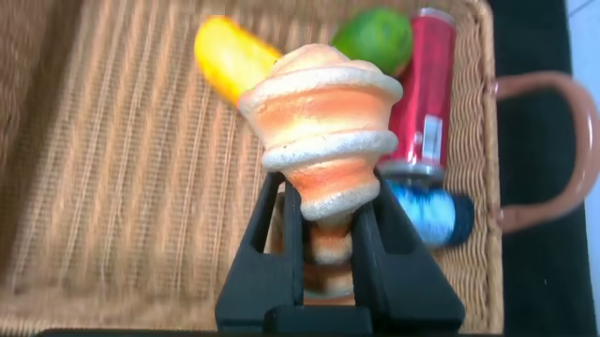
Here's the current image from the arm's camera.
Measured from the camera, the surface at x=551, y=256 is 12.2 inches away.
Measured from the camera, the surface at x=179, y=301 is 9.5 inches away.
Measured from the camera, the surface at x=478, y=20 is 10.7 inches away.
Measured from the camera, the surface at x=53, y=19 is 10.7 inches away.
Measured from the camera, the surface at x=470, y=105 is 10.4 inches away.
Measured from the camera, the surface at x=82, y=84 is 10.6 inches away.
